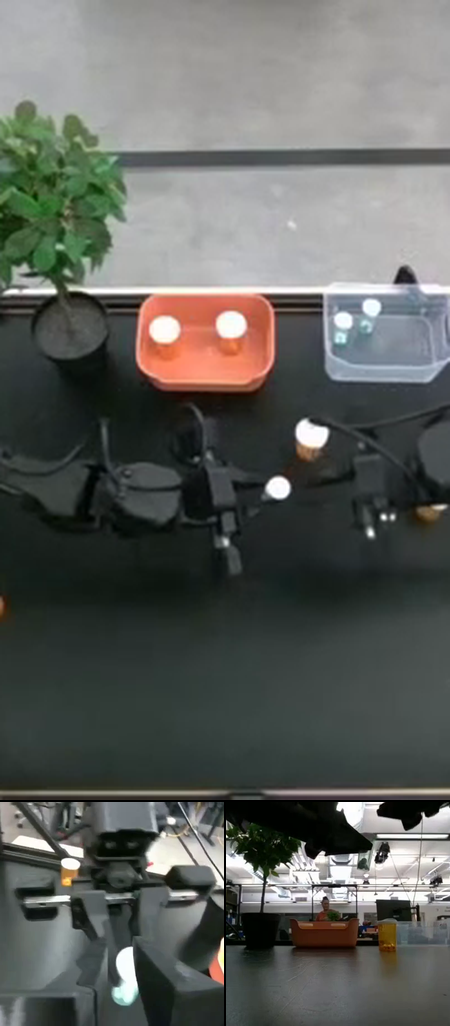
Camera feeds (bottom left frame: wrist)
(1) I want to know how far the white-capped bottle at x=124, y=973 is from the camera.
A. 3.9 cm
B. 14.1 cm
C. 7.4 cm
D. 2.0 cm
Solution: B
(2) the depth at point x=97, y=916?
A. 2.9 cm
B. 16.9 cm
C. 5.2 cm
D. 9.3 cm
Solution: B
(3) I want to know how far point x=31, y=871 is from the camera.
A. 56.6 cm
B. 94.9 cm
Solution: A
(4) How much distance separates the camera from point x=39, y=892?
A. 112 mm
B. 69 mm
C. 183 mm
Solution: C
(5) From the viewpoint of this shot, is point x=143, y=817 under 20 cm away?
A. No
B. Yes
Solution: B
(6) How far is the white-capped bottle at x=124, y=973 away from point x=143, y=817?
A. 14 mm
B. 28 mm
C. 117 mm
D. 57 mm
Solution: C
